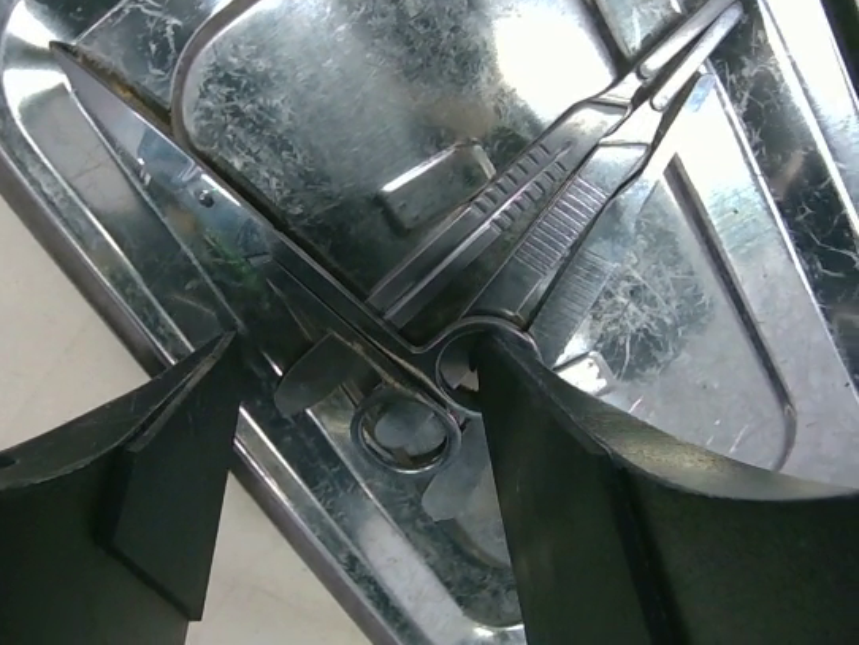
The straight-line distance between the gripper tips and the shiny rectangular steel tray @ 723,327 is 9 cm.
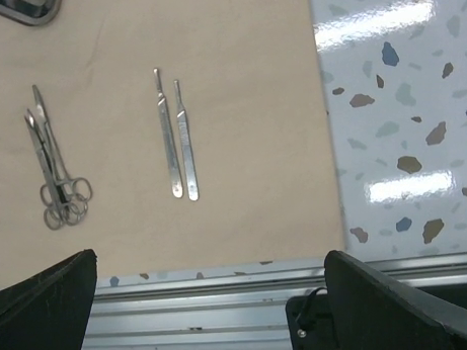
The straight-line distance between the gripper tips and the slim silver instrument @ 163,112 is 29 cm.
